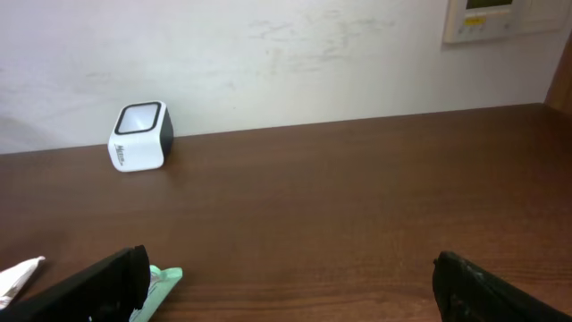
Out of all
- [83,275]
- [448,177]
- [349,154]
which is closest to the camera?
[83,275]

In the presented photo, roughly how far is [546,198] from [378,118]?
0.320 metres

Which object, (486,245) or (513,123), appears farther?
(513,123)

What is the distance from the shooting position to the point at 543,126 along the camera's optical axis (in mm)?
522

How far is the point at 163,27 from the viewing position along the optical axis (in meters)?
0.529

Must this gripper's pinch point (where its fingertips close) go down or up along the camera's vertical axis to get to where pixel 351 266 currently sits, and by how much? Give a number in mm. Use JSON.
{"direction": "down", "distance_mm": 75}

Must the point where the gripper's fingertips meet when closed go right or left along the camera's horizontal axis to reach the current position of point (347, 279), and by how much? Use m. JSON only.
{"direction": "right", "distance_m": 0.063}

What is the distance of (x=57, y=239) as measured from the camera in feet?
1.234

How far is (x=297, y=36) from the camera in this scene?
1.771ft

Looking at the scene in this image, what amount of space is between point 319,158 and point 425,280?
262 mm

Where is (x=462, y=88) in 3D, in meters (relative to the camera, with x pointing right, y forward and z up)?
(0.369, 0.593, 0.148)

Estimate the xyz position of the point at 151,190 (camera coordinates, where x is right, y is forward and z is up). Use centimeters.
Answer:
(-20.9, 45.9, -4.8)

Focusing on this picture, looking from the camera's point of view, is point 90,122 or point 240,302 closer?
point 240,302

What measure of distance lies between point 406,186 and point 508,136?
252 millimetres

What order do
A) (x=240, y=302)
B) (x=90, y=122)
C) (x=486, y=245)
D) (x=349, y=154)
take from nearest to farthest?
(x=240, y=302) < (x=486, y=245) < (x=349, y=154) < (x=90, y=122)

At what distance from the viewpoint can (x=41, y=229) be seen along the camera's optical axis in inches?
15.68

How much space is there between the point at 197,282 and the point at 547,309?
292mm

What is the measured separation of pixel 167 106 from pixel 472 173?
0.565 m

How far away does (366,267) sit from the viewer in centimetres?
29.3

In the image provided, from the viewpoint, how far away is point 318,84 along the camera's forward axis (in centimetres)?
58.7

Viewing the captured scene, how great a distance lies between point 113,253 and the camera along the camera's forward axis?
345 mm

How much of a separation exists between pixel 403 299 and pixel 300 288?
94 mm

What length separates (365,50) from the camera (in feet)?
1.818

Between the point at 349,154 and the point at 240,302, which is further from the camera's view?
the point at 349,154

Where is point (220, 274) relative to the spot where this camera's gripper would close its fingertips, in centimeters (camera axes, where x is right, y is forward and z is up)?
(-6.6, 20.9, -8.5)

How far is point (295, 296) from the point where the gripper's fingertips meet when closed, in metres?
0.202

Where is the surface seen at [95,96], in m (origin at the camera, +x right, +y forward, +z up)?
(-0.387, 0.591, 0.131)
